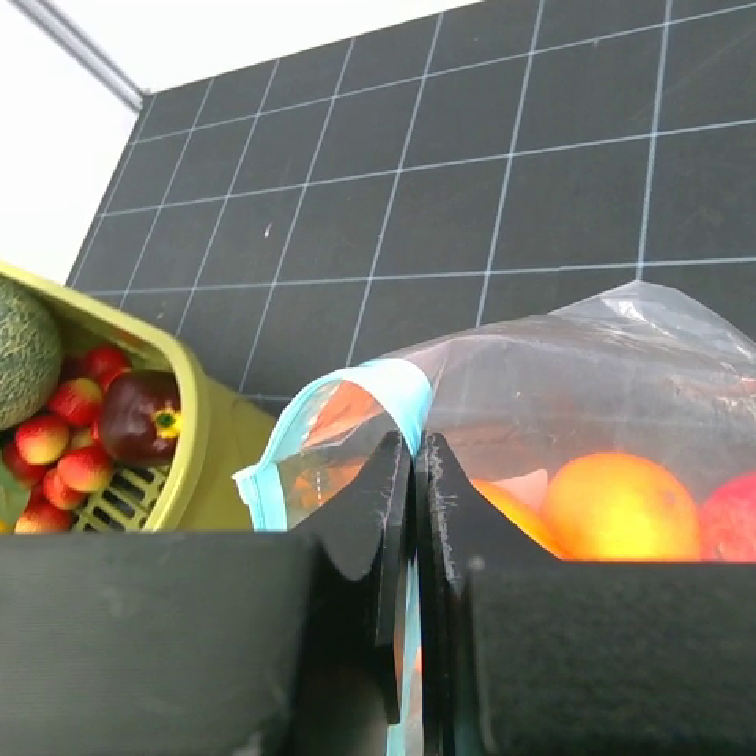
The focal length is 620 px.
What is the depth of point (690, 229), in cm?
40.1
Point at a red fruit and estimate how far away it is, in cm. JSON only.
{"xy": [41, 437], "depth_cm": 47.6}
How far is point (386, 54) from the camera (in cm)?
61.1
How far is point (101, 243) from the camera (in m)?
0.714
